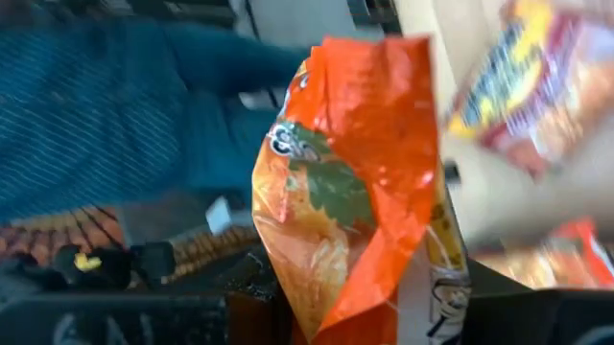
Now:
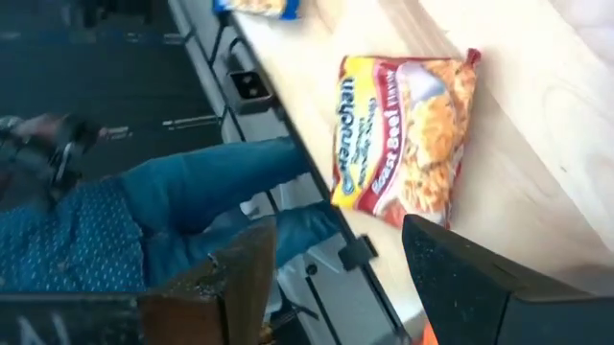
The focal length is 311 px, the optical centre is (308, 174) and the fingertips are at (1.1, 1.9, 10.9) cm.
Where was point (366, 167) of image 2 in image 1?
[504, 103]
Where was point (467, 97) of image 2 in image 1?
out of view
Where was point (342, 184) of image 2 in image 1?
[464, 114]
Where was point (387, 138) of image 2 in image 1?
[540, 81]
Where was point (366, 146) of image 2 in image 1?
[513, 85]
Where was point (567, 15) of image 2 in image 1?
out of view
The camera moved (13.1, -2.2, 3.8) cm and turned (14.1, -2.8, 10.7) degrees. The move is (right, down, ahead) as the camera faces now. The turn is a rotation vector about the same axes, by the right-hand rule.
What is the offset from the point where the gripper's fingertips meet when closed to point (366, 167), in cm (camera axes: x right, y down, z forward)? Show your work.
Same point in image 1: (504, 103)
Lens distortion: small
With the camera's turn undone = (504, 103) rotated by (-14.1, 2.8, -10.7) degrees = (508, 143)
Disparity in x = 508 - 366 = 142 px
Pixels from centre = 508 - 308 = 200 px
Depth = (focal length * move right - pixels from centre * move ahead) / disparity = (311 * 13.1 - 200 * 3.8) / 142 = (4074.1 - 760) / 142 = 3314.1 / 142 = 23.3 cm
Right of the camera = (x - centre x) * depth / focal length = (366 - 308) * 23.3 / 311 = 4.3 cm
Down from the camera = (y - centre y) * depth / focal length = (167 - 174) * 23.3 / 311 = -0.5 cm
From the fingertips = (right, down, depth) - fingertips = (4.3, -0.5, 23.3) - (1.1, 1.9, 10.9) = (3.2, -2.4, 12.4) cm
Is that point where the fingertips would close? no
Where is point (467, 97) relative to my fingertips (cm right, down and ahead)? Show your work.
Same point in image 1: out of view, so can't triangulate
Depth ~ 17.5 cm
Right of the camera ~ 9.1 cm
Down from the camera ~ -4.4 cm
From the fingertips = (right, down, depth) - fingertips = (9.1, -4.4, 17.5) - (1.1, 1.9, 10.9) = (8.0, -6.3, 6.6) cm
Is that point where the fingertips would close? no
